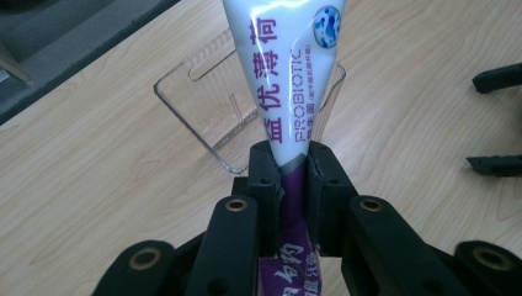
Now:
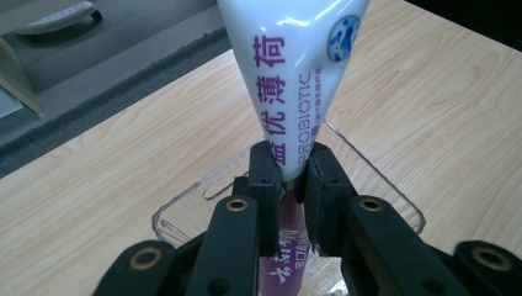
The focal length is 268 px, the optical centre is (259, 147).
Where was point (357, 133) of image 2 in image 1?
hidden
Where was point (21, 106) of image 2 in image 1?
[8, 75]
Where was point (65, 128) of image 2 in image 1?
hidden
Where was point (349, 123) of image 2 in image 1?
hidden
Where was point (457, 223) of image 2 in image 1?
[396, 106]
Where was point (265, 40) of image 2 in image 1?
moved
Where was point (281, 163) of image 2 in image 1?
moved
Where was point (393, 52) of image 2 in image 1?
out of view
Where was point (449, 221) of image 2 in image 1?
[390, 105]
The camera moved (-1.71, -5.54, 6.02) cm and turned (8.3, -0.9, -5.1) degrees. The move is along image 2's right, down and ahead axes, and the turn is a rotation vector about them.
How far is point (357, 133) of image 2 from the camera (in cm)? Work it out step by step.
In image 1: hidden, so can't triangulate
Estimated depth ≈ 29.1 cm
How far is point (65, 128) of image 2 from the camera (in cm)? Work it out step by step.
In image 1: hidden, so can't triangulate
Estimated depth ≈ 111.9 cm
